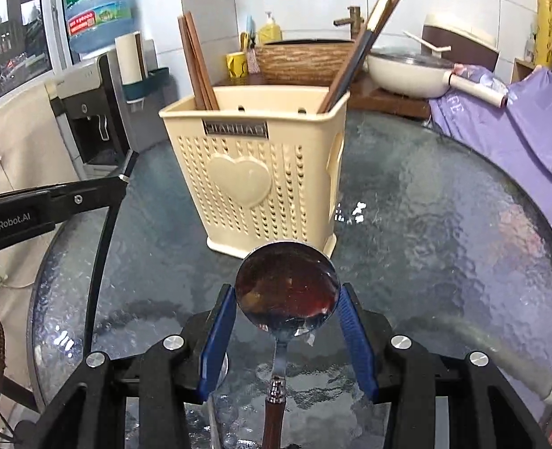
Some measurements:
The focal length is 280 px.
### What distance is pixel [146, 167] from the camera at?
18.7 in

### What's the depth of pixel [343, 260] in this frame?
10.7 in

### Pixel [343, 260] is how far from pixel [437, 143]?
14.5 in

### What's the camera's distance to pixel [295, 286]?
4.7 in

